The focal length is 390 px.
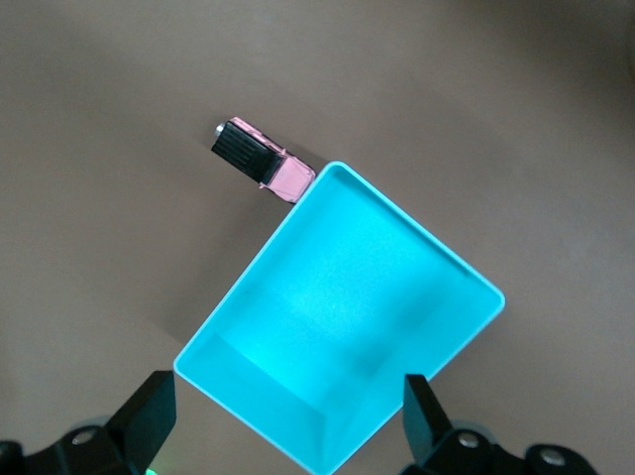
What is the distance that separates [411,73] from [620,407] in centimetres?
52.4

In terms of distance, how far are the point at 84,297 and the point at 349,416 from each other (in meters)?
0.416

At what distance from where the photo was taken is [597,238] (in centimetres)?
48.0

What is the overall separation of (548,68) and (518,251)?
219 millimetres

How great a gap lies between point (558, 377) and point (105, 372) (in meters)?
0.655

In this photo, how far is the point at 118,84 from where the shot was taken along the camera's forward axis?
19.63 inches

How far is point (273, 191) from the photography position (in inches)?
18.65

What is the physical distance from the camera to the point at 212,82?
48.7cm

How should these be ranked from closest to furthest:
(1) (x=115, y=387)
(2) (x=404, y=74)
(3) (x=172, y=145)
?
(2) (x=404, y=74) < (3) (x=172, y=145) < (1) (x=115, y=387)

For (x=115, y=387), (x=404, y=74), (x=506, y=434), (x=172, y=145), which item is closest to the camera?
(x=404, y=74)

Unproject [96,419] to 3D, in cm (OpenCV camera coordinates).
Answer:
(-35.0, 28.8, 61.2)

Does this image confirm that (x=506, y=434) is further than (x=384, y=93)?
Yes

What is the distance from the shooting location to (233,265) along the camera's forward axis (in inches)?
21.06

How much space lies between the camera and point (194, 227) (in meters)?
0.529

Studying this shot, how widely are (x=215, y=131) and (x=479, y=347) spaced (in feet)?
1.476

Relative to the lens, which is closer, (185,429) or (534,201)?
(534,201)

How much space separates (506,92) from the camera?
45.5 cm

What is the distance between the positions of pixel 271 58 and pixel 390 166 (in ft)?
0.644

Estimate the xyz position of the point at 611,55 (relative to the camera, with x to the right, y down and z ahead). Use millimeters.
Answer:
(331, -205, 437)

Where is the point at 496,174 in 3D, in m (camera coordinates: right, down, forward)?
(0.218, -0.077, 0.476)

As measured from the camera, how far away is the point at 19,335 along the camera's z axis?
59.4 cm

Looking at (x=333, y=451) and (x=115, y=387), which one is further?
(x=115, y=387)

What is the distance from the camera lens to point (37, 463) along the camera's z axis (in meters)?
0.103
